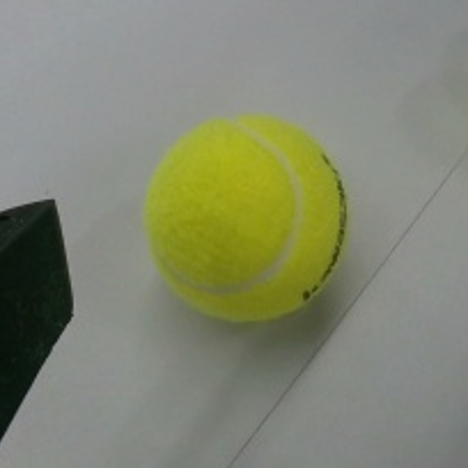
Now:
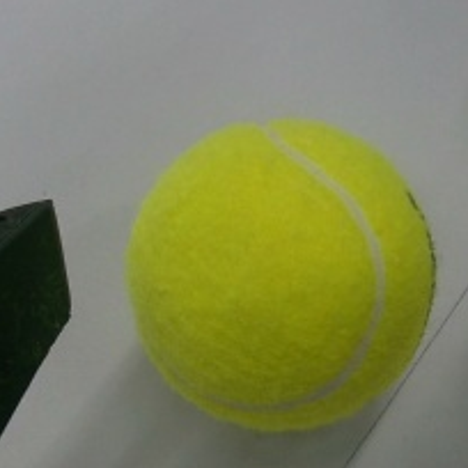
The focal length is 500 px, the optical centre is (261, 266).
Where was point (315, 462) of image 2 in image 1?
[278, 365]
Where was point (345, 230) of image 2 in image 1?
[270, 170]
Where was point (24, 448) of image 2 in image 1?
[69, 358]
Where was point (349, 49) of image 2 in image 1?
[307, 81]
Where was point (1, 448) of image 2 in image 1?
[53, 358]
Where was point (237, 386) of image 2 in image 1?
[208, 270]
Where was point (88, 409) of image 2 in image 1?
[114, 331]
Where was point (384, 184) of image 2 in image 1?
[298, 147]
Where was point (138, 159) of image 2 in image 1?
[151, 162]
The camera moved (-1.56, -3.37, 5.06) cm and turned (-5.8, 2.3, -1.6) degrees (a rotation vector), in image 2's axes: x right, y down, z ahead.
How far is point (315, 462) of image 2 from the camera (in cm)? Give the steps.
In image 1: (278, 365)
Lens distortion: small
With the camera's turn undone = (278, 365) rotated by (5.8, -2.3, 1.6) degrees = (256, 313)
Shift in y = 313 - 462 = -149 px
Pixels from centre = 313 - 266 = 47 px
Depth = (focal length · move down - pixels from centre · move ahead) / shift = (500 · (-3.37) - 47 · 5.06) / (-149) = (-1685 - 237.82) / (-149) = -1922.82 / (-149) = 12.9 cm
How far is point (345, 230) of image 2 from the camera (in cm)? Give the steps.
In image 1: (270, 170)
Lens distortion: small
With the camera's turn undone = (270, 170) rotated by (5.8, -2.3, 1.6) degrees = (253, 116)
Shift in y = 116 - 230 = -114 px
Pixels from centre = 116 - 266 = -150 px
Depth = (focal length · move down - pixels from centre · move ahead) / shift = (500 · (-3.37) - (-150) · 5.06) / (-114) = (-1685 - (-759)) / (-114) = -926 / (-114) = 8.1 cm
